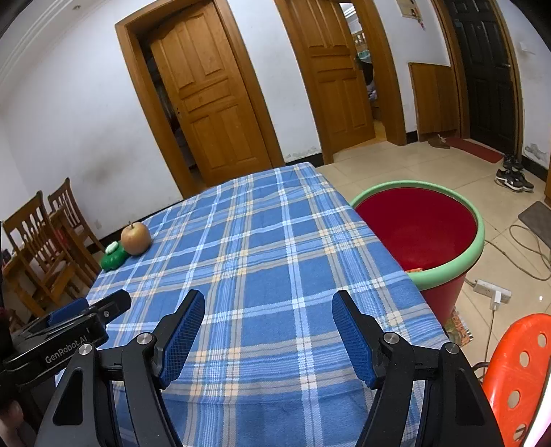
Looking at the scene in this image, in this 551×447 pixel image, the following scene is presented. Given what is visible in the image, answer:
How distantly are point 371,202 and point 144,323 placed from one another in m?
0.43

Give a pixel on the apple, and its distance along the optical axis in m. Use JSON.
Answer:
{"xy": [136, 238], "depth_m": 0.387}

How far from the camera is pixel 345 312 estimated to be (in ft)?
0.31

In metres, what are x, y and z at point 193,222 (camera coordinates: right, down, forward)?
(-0.171, -0.002, 0.449)

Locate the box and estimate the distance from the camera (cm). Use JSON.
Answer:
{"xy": [112, 256], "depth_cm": 39.4}

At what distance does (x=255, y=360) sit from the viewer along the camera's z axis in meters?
0.17

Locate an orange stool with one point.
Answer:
(522, 366)

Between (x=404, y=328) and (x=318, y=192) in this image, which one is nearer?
(x=404, y=328)

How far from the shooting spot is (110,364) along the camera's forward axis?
5.6cm

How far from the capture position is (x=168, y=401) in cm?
14.5

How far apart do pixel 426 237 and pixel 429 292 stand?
0.23m

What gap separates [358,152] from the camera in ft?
6.82

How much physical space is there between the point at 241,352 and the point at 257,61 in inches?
75.28

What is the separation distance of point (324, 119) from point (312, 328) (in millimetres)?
1972

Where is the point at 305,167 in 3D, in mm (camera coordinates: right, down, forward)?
(71, -134, 518)

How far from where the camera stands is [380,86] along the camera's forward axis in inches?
72.29

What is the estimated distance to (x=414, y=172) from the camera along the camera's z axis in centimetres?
147.6

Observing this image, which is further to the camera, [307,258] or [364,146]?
[364,146]

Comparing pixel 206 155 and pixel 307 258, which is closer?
pixel 307 258

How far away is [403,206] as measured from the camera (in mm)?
392
